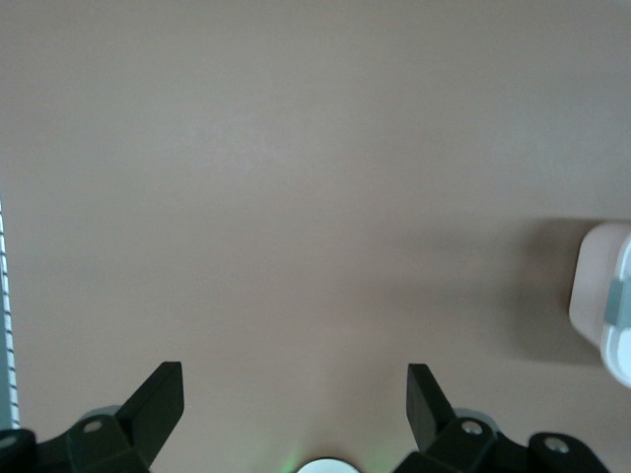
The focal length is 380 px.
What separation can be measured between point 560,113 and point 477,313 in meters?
0.36

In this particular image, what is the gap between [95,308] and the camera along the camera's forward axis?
0.72 m

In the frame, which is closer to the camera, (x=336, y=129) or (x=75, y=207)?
(x=336, y=129)

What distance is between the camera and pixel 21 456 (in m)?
0.10

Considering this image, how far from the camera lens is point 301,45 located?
62.6 centimetres

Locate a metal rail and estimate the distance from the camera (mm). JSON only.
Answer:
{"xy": [5, 325], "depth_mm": 743}

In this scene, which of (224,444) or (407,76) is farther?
(224,444)

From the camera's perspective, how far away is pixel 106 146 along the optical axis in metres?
0.68

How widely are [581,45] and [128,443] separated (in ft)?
2.52

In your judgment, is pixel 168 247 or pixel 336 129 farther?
pixel 168 247

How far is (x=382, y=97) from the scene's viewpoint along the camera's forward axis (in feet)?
2.06

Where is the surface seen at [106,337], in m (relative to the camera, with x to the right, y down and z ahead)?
(-0.409, 0.187, 0.733)

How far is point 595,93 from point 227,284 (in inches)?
27.22

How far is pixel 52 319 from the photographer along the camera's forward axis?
73.5cm

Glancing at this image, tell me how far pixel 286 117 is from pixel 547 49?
1.413 ft

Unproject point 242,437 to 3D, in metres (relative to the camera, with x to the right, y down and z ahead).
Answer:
(-0.150, 0.385, 0.744)

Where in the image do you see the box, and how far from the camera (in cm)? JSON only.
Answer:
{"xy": [606, 296], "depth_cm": 52.3}

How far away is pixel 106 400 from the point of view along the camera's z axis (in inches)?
29.68

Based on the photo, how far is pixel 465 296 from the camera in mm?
670
